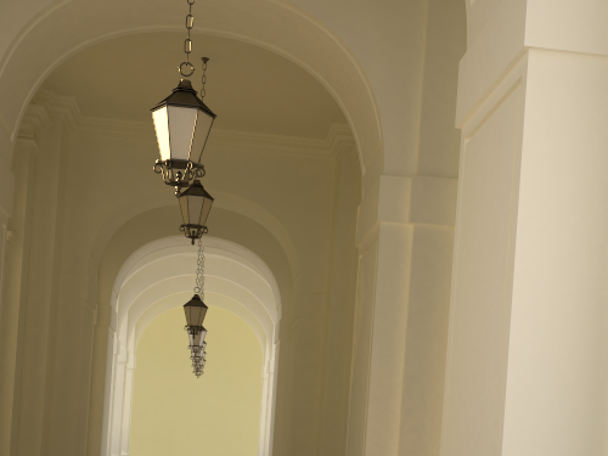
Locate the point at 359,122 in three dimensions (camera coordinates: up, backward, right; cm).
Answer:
(104, -1114, 56)

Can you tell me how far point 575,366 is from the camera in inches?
210

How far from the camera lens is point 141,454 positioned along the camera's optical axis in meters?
43.5

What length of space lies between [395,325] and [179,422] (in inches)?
1390

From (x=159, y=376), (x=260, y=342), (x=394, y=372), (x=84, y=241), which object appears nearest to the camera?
(x=394, y=372)

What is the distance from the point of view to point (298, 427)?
18.0 m

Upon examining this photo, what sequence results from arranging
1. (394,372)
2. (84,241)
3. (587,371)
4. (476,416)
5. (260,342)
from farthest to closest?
(260,342) > (84,241) > (394,372) > (476,416) > (587,371)

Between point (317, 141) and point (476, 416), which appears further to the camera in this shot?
point (317, 141)

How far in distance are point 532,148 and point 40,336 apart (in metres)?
12.7

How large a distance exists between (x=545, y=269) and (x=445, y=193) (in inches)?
181

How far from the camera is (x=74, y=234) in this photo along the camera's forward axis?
18226mm

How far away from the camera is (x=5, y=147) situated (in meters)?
10.8

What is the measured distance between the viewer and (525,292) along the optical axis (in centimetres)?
538

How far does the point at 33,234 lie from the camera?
17015mm

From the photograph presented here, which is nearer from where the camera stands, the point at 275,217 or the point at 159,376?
the point at 275,217

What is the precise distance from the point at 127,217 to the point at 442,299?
35.0ft

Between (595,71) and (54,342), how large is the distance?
44.2ft

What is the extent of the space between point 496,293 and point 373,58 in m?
4.98

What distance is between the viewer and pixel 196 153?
8318 millimetres

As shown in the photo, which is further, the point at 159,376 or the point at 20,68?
the point at 159,376

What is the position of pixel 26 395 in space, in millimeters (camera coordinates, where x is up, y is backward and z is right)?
(-2621, -16689, -4384)

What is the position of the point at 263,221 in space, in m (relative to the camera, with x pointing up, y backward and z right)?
(0.09, -19.66, -0.73)

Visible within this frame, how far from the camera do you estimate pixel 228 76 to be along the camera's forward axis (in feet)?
52.2
